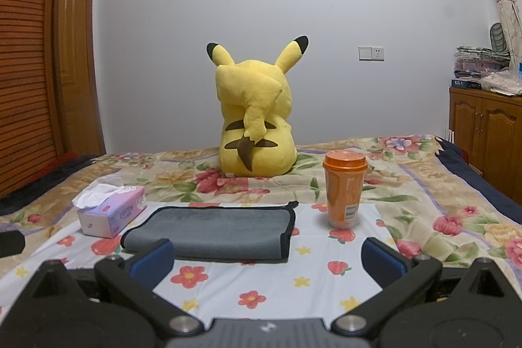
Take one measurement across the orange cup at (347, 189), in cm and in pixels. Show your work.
True size: about 6.4 cm
Opposite edges: (326, 189), (362, 189)
Apparent size = 362 - 326 = 36 px
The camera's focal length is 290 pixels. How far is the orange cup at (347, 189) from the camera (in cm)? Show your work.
Distance = focal length * true size / apparent size = 290 * 6.4 / 36 = 51.6 cm
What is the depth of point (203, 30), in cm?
166.2
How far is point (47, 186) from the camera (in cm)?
73.0
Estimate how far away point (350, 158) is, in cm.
47.9
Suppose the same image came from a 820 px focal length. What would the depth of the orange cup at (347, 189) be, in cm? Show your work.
Distance = focal length * true size / apparent size = 820 * 6.4 / 36 = 145.8 cm
